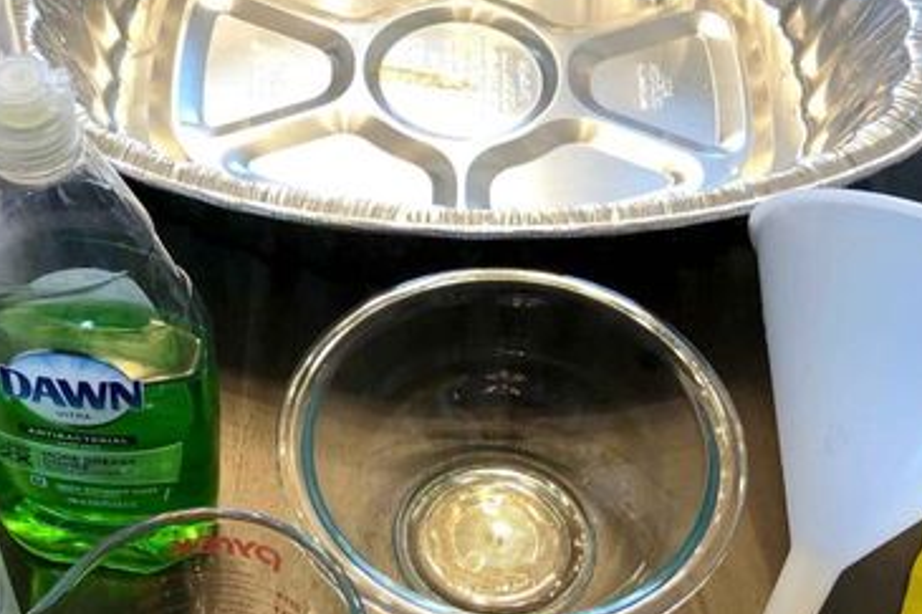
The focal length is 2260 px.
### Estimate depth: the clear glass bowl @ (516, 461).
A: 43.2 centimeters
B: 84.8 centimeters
B

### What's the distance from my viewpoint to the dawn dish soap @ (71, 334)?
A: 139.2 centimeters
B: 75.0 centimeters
B

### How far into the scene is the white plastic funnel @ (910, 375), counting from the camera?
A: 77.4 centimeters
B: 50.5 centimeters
A

